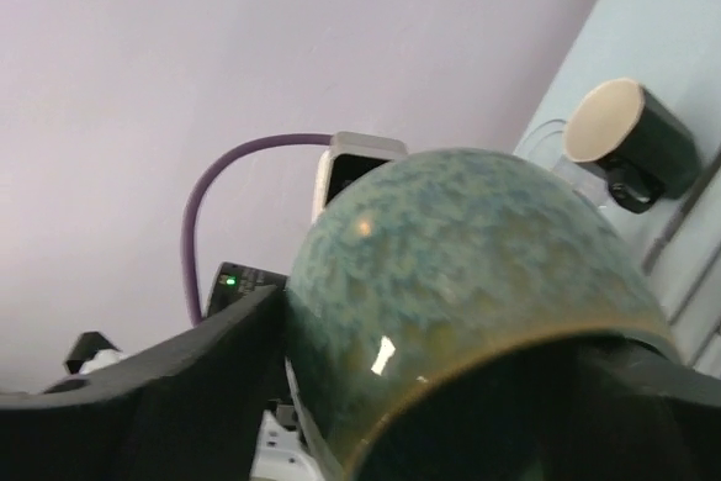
Scanning upward from the bottom edge of the image, which of the dark cup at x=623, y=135 or the green mug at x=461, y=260 do you hit last?
A. the dark cup B. the green mug
A. the dark cup
Viewing this photo upside down, on which side of the dark cup does the green mug appear: right or left?
A. right B. left
A. right
Suppose the lens is sharp at the distance of the dark cup. Is the green mug blurry from being in front of the focus or behind the focus?
A. in front of the focus B. behind the focus
A. in front of the focus
If a cloth were dragged sideways across the view toward the left, which would be the final one it met, the green mug or the dark cup?
A. the dark cup B. the green mug
B. the green mug
If you crop this photo from the top edge downward, is the dark cup the last of the two to be cut away, compared with the green mug?
A. no B. yes
A. no
